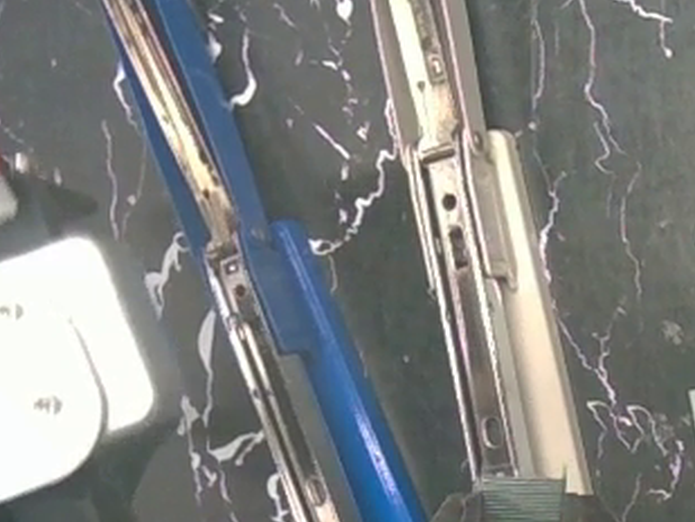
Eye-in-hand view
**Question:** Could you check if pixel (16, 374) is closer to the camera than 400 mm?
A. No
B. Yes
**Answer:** B. Yes

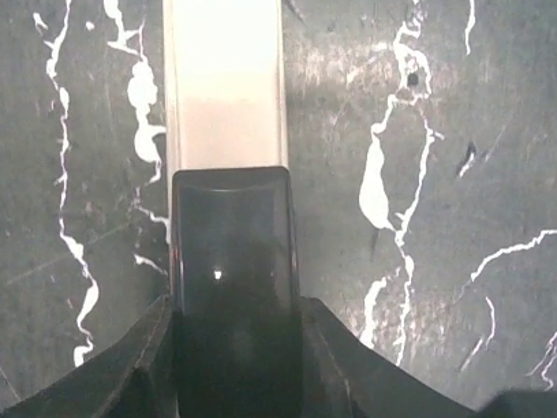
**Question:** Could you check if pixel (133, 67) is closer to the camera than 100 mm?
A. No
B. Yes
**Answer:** A. No

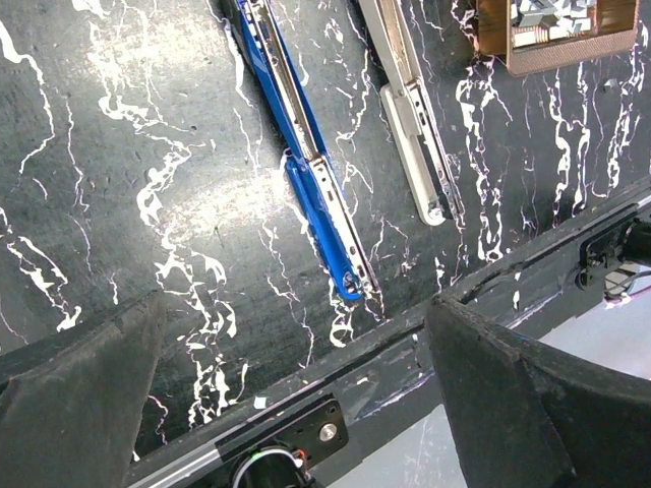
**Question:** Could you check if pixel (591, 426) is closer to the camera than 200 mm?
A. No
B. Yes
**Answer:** B. Yes

